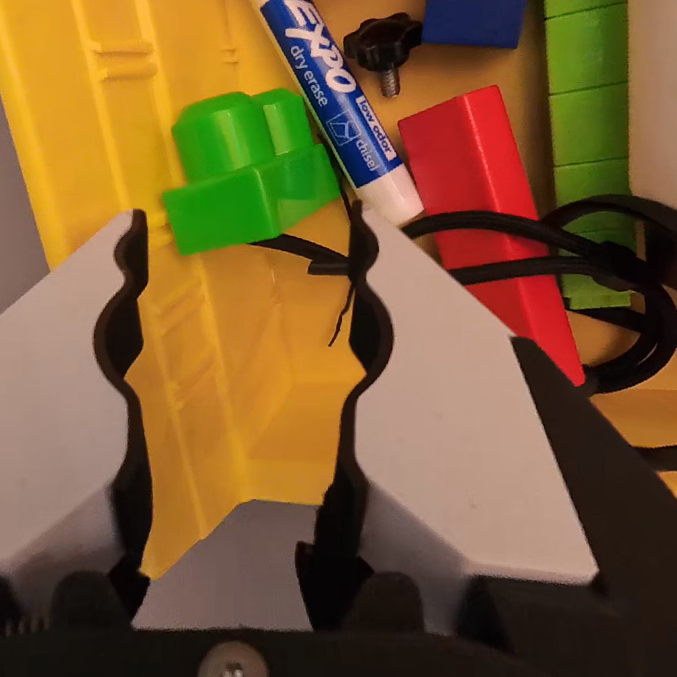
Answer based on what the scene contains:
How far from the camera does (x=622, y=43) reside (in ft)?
0.513

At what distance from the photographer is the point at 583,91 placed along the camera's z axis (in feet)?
0.537

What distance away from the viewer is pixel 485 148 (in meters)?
0.167

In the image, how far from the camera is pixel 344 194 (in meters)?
0.202

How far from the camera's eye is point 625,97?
0.162 m

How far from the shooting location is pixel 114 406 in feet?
0.260

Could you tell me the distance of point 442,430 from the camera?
82mm

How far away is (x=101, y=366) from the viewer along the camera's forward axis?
8.4 cm

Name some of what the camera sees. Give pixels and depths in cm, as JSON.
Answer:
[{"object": "yellow bin", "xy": [80, 15], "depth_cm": 12.5}]
